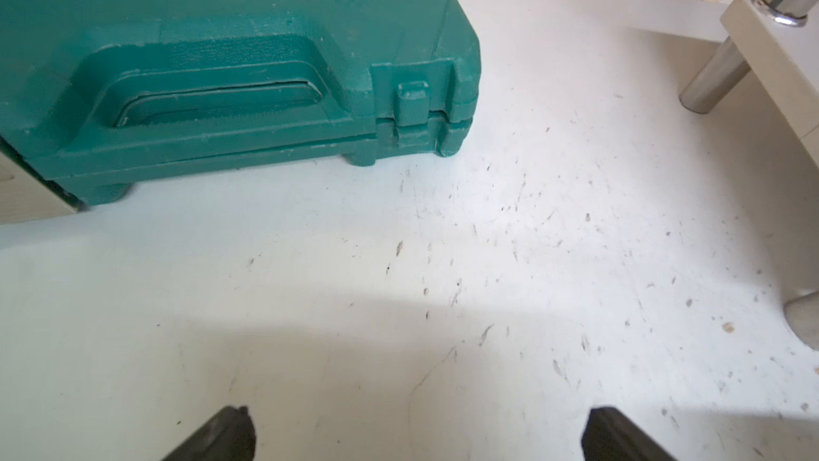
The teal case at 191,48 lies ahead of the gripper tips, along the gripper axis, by 0.11 m.
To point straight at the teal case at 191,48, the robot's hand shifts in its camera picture up.
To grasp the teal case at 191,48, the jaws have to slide left.
